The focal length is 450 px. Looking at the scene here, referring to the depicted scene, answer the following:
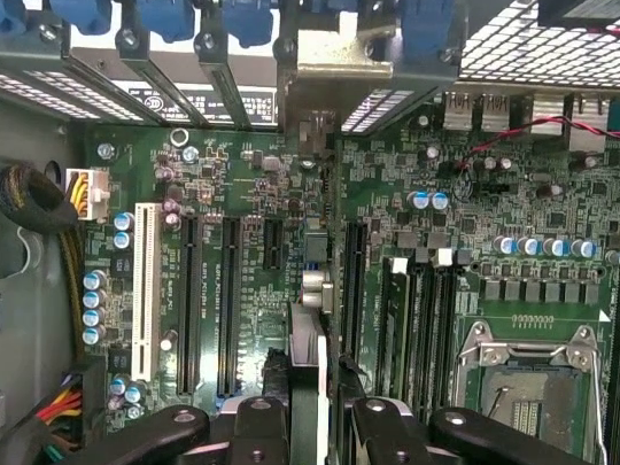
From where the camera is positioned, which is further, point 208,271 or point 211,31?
point 208,271

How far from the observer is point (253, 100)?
168 millimetres

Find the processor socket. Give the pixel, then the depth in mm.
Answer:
(525, 379), 239 mm

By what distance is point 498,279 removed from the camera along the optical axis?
0.236m

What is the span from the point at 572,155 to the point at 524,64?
0.087 metres

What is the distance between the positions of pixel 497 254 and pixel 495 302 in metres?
0.025

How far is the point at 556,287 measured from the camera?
23.2 centimetres

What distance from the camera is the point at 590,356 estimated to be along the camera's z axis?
239 millimetres

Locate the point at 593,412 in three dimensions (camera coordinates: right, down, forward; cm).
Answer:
(14.9, 9.5, 24.3)

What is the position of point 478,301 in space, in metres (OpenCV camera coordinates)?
(0.086, 0.035, 0.236)

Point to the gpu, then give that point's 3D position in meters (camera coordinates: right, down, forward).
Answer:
(308, 395), at (-0.001, 0.046, 0.127)

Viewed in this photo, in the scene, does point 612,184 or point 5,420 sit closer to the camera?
point 5,420

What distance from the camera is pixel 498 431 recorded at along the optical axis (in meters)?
0.097

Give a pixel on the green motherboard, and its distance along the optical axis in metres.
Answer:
(265,190), 0.225 metres

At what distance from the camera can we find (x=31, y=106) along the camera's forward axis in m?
0.170

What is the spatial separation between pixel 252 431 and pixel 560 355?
20.5 cm

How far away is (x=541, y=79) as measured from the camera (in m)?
0.188

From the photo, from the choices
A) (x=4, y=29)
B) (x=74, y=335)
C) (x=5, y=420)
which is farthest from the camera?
(x=74, y=335)

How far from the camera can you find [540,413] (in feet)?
0.790
